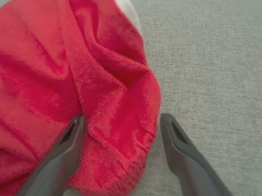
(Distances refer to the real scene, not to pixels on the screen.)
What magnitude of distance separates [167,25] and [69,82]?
0.405 ft

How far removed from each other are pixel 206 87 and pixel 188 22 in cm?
8.8

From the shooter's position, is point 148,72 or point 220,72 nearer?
point 148,72

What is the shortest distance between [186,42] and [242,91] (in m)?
0.062

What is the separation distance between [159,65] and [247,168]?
3.42 inches

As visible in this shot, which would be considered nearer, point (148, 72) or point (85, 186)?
point (85, 186)

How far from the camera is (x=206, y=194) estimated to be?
65 millimetres

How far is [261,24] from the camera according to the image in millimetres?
189

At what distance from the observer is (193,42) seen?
6.58 inches

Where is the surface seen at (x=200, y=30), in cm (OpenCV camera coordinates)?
(6.3, -6.2, 18.0)

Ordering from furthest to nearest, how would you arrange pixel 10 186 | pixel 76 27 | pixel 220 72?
pixel 220 72 → pixel 76 27 → pixel 10 186

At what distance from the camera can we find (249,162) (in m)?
0.101

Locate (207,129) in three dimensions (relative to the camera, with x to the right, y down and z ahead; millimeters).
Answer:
(45, 19, 113)

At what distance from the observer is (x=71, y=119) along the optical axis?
0.354 ft

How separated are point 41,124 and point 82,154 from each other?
0.027 metres

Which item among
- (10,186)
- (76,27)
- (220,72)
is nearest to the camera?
(10,186)

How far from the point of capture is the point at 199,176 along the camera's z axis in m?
0.071

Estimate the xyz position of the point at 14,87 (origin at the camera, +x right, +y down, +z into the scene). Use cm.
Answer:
(-6.5, -0.6, 10.1)

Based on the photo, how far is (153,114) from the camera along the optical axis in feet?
0.330

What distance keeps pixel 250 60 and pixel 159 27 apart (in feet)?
0.267

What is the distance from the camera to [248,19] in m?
0.196

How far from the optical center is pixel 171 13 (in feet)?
0.666

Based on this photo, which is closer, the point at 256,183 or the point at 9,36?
the point at 256,183
